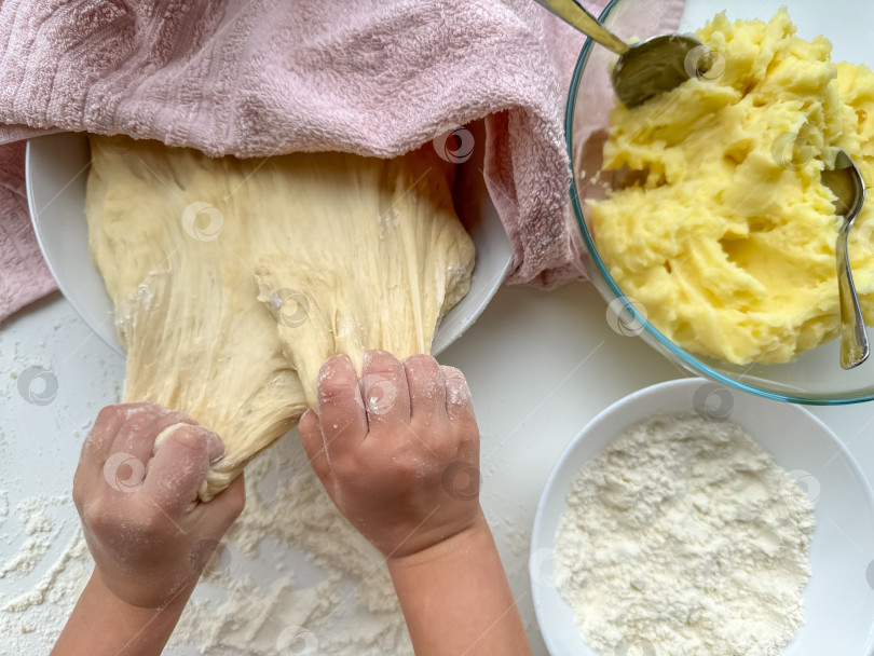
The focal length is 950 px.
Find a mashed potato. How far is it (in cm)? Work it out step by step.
Position in the image: (743, 194)
Endpoints: (708, 353), (782, 10)
Size in the image = sqrt((782 - 708)**2 + (353 - 10)**2) = 351 px
Physical size ~ 17.7 cm
Distance from the camera = focal length * physical size / size in the image = 950 * 17.7 / 351 = 47.9 cm
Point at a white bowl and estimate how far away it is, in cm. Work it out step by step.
Position in the image: (86, 282)
Endpoints: (35, 221), (509, 256)
Size in the image = sqrt((509 - 35)**2 + (256 - 221)**2) = 475 px
Physical size ~ 24.8 cm
Distance from the camera = focal length * physical size / size in the image = 950 * 24.8 / 475 = 49.6 cm
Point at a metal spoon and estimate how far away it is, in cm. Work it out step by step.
Position in the image: (849, 301)
Endpoints: (843, 152), (851, 368)
Size in the image = sqrt((851 - 843)**2 + (368 - 152)**2) = 216 px
Physical size ~ 10.7 cm
Distance from the camera = focal length * physical size / size in the image = 950 * 10.7 / 216 = 47.1 cm
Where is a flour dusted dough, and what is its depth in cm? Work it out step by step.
Position in the image: (268, 276)
Endpoints: (112, 296), (472, 247)
Size in the image = sqrt((472 - 112)**2 + (296 - 247)**2) = 363 px
Physical size ~ 18.4 cm
Distance from the camera = focal length * physical size / size in the image = 950 * 18.4 / 363 = 48.2 cm
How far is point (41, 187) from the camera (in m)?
0.478
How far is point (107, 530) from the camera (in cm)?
44.7
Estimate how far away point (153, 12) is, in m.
0.462
